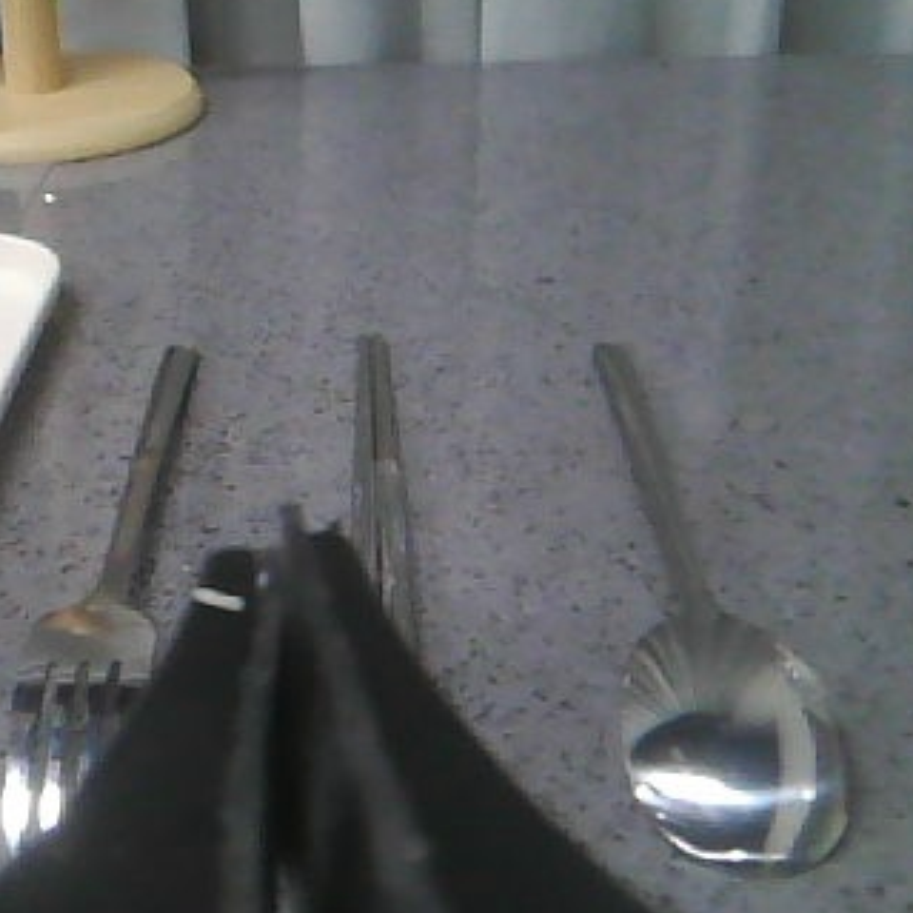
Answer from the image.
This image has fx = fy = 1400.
If the spoon handle @ x=646, y=449 is towed to the right on screen, is it being pulled toward the shiny fork @ x=87, y=657? No
Asked to hand over the right-hand one of the two as seen in the picture, which would you give, the spoon handle @ x=646, y=449 or the shiny fork @ x=87, y=657? The spoon handle
